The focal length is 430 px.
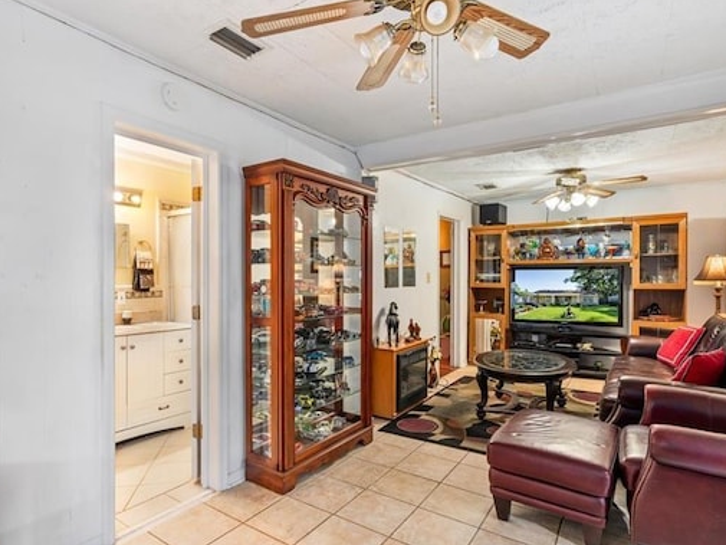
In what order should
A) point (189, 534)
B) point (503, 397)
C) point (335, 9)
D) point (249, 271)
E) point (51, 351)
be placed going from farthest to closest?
point (503, 397) > point (249, 271) > point (189, 534) > point (51, 351) > point (335, 9)

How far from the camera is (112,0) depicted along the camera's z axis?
182 centimetres

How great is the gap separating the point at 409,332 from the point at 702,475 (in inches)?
123

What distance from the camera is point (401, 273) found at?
4.92 meters

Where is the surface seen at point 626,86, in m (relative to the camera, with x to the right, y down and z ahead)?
(1.64, -1.16, 2.88)

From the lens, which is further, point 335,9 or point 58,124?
point 58,124

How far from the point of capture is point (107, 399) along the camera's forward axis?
80.9 inches

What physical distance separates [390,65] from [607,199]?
549cm

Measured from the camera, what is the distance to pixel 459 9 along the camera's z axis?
4.48 feet

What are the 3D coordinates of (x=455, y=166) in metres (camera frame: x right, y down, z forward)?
(0.95, -1.12, 4.68)

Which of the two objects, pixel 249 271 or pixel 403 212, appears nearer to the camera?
pixel 249 271

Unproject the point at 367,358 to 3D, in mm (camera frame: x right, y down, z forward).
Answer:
(25, 705, 3538)

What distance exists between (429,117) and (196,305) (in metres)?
2.19

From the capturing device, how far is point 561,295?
6.17 m

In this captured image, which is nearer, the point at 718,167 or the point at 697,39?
the point at 697,39

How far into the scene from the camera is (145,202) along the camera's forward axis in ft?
13.5

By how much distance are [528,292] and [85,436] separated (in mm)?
5710

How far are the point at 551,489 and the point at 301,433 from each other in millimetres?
1592

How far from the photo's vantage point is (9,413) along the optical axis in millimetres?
1717

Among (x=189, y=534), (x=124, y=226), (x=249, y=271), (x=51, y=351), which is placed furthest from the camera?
(x=124, y=226)

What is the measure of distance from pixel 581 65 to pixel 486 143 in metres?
0.90

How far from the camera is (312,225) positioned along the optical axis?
3.19m

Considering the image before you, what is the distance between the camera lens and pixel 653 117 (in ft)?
9.46
